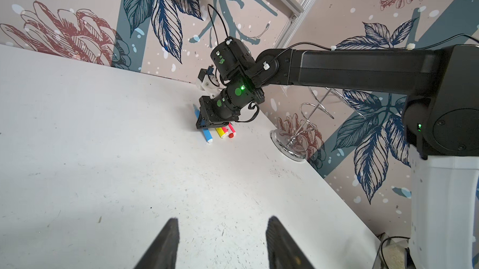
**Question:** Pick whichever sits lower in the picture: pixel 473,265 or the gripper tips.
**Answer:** pixel 473,265

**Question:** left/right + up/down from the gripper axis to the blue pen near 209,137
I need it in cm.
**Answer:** left by 2.7; down by 16.5

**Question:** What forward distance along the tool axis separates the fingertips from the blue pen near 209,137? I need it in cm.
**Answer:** 35.5

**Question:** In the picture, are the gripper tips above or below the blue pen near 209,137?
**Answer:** below

